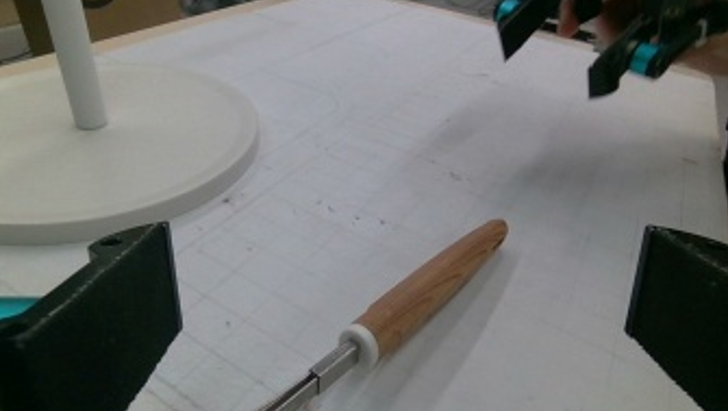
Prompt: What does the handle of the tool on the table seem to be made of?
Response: Wood, with a white collar

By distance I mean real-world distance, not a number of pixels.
Prompt: how far away is the spot at pixel (555, 235) from the spot at pixel (131, 75)
No need to be exact. Answer in a sentence.
Response: The 3D distance between the spot at pixel (131, 75) and the spot at pixel (555, 235) comes to 0.33 m.

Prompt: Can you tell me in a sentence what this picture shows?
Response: A utensil or tool with a brown handle lies on a white tabletop between the dark jaws of a gripper.

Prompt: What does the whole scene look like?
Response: A pale work surface with faint lines and dark marks holds a tool with a brown handle, seen between two black gripper fingers. A round white base with an upright post stands at the left. Another dark gripper with teal parts reaches in at the upper right.

Prompt: whether the spot at pixel (16, 248) is farther from the viewer than the spot at pixel (555, 235)
Response: No.

